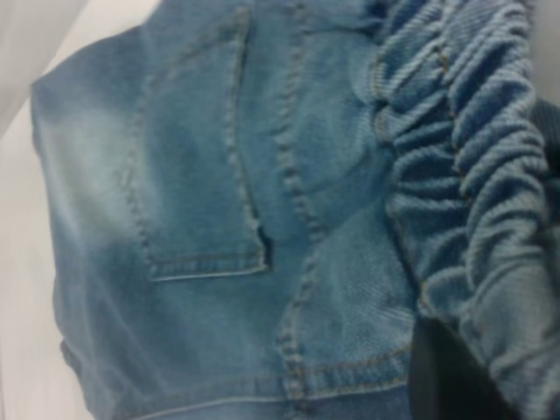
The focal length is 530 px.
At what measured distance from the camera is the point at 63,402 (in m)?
0.53

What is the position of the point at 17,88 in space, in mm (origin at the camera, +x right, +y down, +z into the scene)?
(-348, -170, 724)

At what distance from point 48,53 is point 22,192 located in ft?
0.60

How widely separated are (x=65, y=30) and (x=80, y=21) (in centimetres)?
5.7

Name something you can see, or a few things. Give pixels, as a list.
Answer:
- gathers [463, 166]

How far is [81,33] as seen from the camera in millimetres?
495

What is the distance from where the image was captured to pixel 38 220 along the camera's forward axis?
0.62m

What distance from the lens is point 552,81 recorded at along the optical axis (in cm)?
15.2

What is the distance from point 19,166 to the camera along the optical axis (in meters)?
0.70

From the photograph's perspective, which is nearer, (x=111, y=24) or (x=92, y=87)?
(x=92, y=87)

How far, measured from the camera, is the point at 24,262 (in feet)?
2.20

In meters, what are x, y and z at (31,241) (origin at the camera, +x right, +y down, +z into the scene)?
(-0.291, 0.031, 0.640)

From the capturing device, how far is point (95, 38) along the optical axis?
466 mm

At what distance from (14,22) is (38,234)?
0.23 meters

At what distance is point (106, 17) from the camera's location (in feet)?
1.44

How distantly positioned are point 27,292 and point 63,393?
0.18 metres
